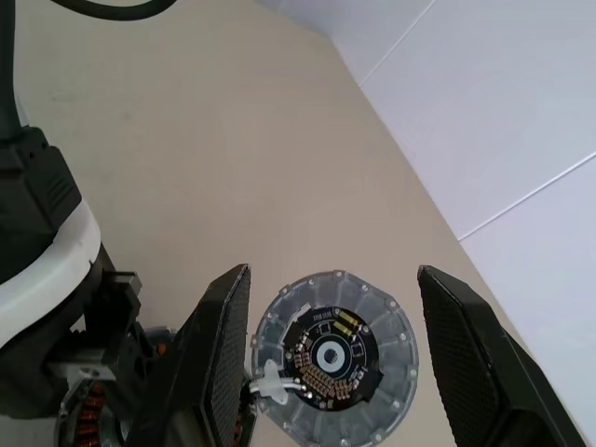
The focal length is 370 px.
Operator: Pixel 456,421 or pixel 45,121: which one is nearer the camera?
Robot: pixel 456,421
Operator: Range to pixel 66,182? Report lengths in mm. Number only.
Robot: 104
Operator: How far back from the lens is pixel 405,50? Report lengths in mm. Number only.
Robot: 757
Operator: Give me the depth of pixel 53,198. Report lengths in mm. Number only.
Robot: 100
